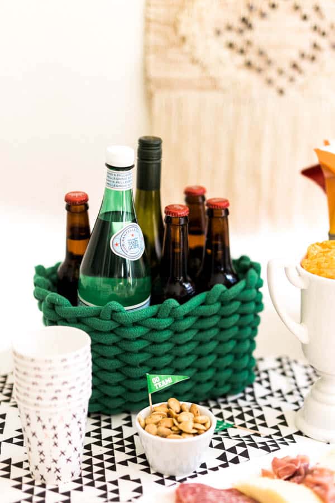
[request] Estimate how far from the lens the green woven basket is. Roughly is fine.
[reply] 112 centimetres
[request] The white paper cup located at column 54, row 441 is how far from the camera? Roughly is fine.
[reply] 102 centimetres
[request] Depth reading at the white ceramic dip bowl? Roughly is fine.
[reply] 103 centimetres
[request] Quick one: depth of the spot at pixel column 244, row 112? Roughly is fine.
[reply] 156 centimetres
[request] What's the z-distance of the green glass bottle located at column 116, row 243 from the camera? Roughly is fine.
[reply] 111 centimetres
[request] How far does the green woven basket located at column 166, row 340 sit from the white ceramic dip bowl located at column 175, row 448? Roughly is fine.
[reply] 14 centimetres
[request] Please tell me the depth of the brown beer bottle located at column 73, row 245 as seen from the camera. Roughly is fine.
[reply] 117 centimetres
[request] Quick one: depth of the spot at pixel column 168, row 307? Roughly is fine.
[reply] 110 centimetres
